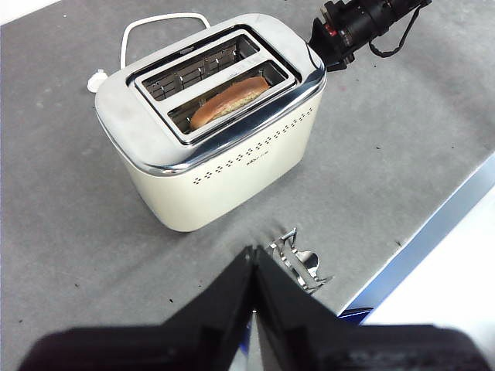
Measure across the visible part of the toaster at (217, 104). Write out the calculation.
True size: about 21.5 cm
Edges: (182, 40), (264, 187)
Size in the image = sqrt((264 - 182)^2 + (187 - 40)^2) = 168 px
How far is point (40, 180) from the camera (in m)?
0.523
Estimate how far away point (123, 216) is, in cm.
50.2
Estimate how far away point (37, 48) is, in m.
0.644
